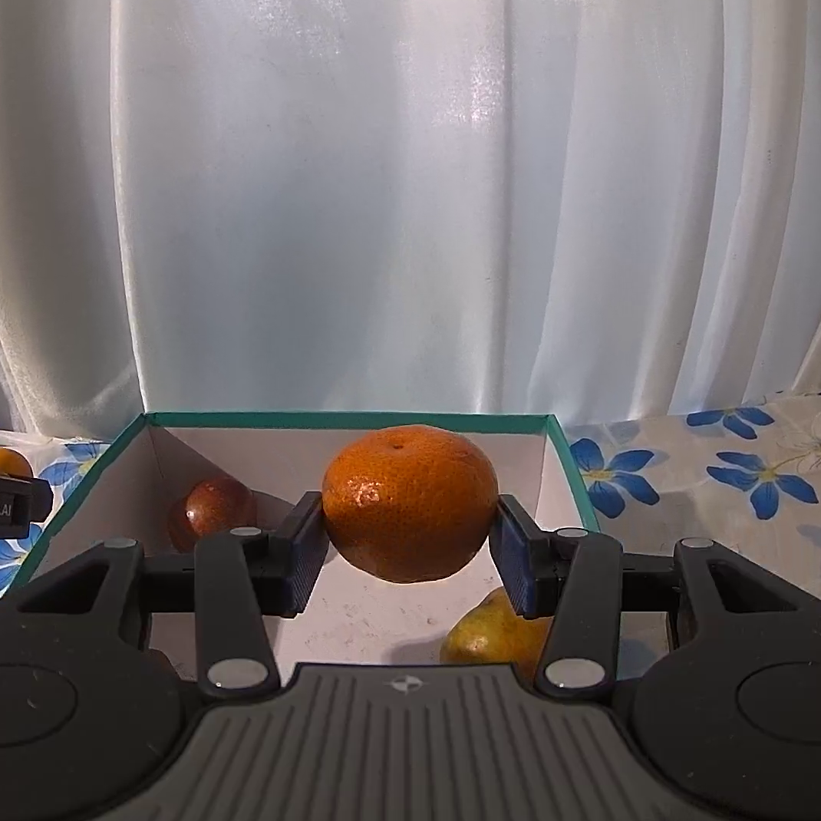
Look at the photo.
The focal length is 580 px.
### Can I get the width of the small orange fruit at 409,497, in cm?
3.9 cm

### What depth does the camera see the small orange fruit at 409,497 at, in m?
0.119 m

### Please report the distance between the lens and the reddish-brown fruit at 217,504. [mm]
347 mm

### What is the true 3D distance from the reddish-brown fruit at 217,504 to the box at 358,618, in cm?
11.5 cm

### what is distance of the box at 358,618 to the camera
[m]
0.337 m

